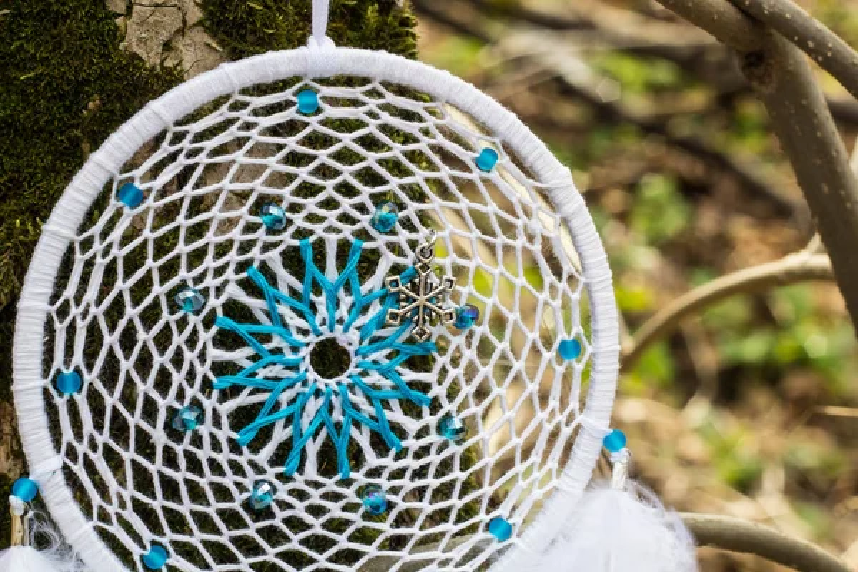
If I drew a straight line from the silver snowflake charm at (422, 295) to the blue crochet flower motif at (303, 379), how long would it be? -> Somewhere around 36 millimeters.
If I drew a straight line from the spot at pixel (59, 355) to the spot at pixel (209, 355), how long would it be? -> Somewhere around 36 millimeters.
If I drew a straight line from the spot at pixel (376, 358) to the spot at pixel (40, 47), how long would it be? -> Somewhere around 113 millimeters.
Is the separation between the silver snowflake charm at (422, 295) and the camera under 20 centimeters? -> No
